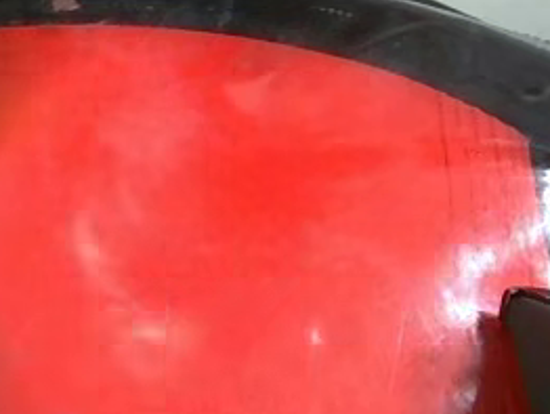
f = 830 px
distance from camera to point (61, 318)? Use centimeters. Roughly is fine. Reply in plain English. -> From the lens, point (61, 318) is about 10 centimetres away.
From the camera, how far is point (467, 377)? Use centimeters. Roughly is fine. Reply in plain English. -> Point (467, 377) lies at roughly 10 centimetres from the camera.
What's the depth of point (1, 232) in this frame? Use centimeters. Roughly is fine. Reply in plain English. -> From the lens, point (1, 232) is about 11 centimetres away.
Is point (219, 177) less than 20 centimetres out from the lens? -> Yep.
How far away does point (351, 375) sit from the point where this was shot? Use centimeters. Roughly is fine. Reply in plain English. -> Along the camera's viewing axis, point (351, 375) is 10 centimetres out.
